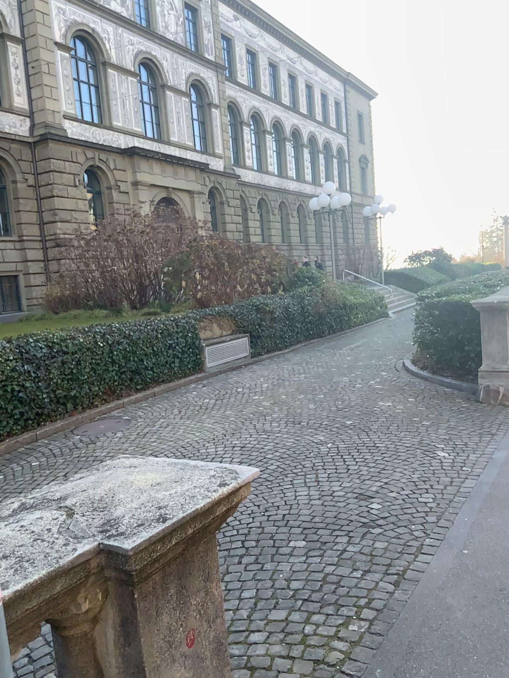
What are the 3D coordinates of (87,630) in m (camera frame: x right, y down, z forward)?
(-0.39, 0.70, 1.32)

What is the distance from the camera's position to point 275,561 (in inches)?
135

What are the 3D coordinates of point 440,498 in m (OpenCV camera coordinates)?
(1.37, 1.22, 4.16)

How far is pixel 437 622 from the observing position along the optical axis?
2.65 metres

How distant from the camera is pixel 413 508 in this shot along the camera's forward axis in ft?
13.2

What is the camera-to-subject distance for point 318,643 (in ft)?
8.34

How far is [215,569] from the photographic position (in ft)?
5.09

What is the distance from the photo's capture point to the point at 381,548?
11.3 feet

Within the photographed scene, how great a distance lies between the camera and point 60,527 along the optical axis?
3.99 ft

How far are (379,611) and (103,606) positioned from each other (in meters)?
1.91

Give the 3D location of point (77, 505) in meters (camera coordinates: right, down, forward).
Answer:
(-0.41, 0.41, 1.33)

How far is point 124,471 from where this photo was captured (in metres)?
1.58

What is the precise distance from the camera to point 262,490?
4.74m

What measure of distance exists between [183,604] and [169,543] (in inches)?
8.6
